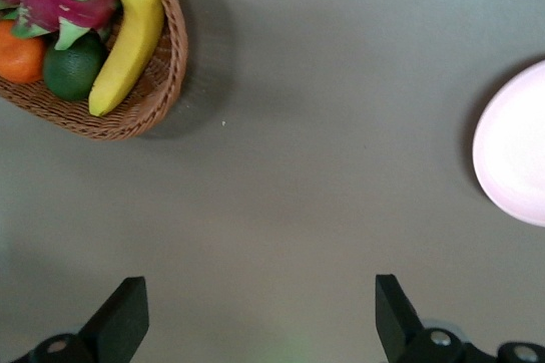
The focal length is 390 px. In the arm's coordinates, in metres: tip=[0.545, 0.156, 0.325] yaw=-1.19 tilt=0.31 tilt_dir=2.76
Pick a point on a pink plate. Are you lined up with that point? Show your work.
Pink plate: at (539, 139)
Spot straight below the gripper: (332, 101)
Gap right in the picture ≈ 0.232 m
Gap up in the picture ≈ -0.032 m
Picture right, in the arm's axes = (cos(yaw), sin(yaw)) = (cos(-1.19), sin(-1.19)) = (0.372, -0.928)
Picture up, in the arm's axes = (-sin(yaw), cos(yaw)) = (0.928, 0.372)
Move = gap right * picture right + gap up * picture up = 0.232 * (0.372, -0.928) + (-0.032) * (0.928, 0.372) = (0.057, -0.227) m
Goal = tip + move = (0.545, 0.156) + (0.057, -0.227) = (0.602, -0.071) m
Distance to move = sqrt(0.057^2 + (-0.227)^2) = 0.234 m
Lined up (within 0.02 m)? 0.234 >= 0.02, so no
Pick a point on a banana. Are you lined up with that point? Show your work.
Banana: at (142, 21)
Spot straight below the gripper: (332, 101)
Gap right in the picture ≈ -0.197 m
Gap up in the picture ≈ 0.097 m
Picture right, in the arm's axes = (cos(yaw), sin(yaw)) = (cos(-1.19), sin(-1.19)) = (0.372, -0.928)
Picture up, in the arm's axes = (-sin(yaw), cos(yaw)) = (0.928, 0.372)
Move = gap right * picture right + gap up * picture up = -0.197 * (0.372, -0.928) + 0.097 * (0.928, 0.372) = (0.017, 0.219) m
Goal = tip + move = (0.545, 0.156) + (0.017, 0.219) = (0.562, 0.375) m
Distance to move = sqrt(0.017^2 + 0.219^2) = 0.220 m
Lined up (within 0.02 m)? 0.220 >= 0.02, so no
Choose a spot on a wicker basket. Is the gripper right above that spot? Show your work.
Wicker basket: at (142, 109)
Spot straight below the gripper: (332, 101)
Gap right in the picture ≈ -0.222 m
Gap up in the picture ≈ -0.005 m
Picture right, in the arm's axes = (cos(yaw), sin(yaw)) = (cos(-1.19), sin(-1.19)) = (0.372, -0.928)
Picture up, in the arm's axes = (-sin(yaw), cos(yaw)) = (0.928, 0.372)
Move = gap right * picture right + gap up * picture up = -0.222 * (0.372, -0.928) + (-0.005) * (0.928, 0.372) = (-0.087, 0.204) m
Goal = tip + move = (0.545, 0.156) + (-0.087, 0.204) = (0.458, 0.360) m
Distance to move = sqrt((-0.087)^2 + 0.204^2) = 0.222 m
Lined up (within 0.02 m)? 0.222 >= 0.02, so no
